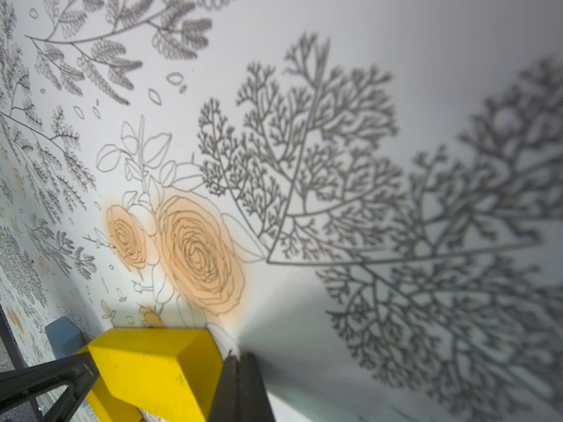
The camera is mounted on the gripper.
(1) How far into the scene is the spot at (107, 85), counting from the camera (centimeters)? A rough figure will do. Return JSON.
Solution: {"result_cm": 9}
(2) From this vantage point, how far off is the spot at (104, 316) (centimeters)? A rough figure will do. Return JSON.
Solution: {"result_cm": 15}
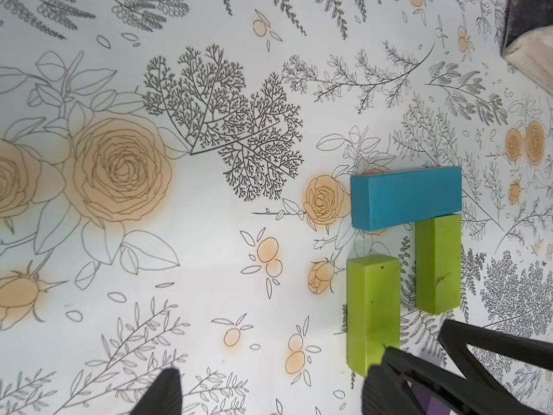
(3) How far into the scene is the spot at (439, 293), counting from the camera (centimeters)? A rough figure will do. Return JSON.
Solution: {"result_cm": 23}
(4) From this vantage point, how far off is the spot at (526, 268) (centimeters)? A rough figure will do. Return JSON.
Solution: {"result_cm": 33}
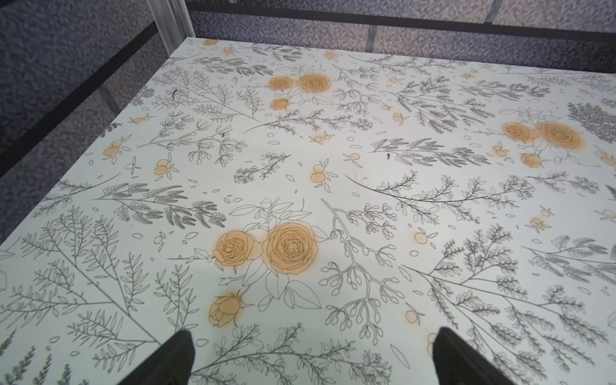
(5) How far into the scene is the spot at (443, 184), counting from the camera (centimeters)? A rough figure will do. Return JSON.
Solution: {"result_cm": 21}
(6) From this vantage point, how far off is the spot at (425, 349) (centimeters)? A rough figure will do. Return JSON.
Solution: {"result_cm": 14}
